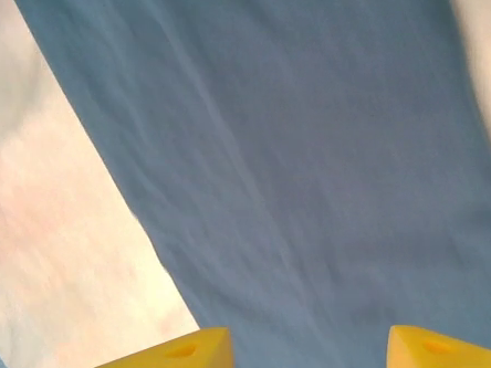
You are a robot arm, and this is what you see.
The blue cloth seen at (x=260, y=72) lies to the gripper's left.
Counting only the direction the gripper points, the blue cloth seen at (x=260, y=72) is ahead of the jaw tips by 12.7 cm.
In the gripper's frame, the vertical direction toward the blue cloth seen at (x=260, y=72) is up.
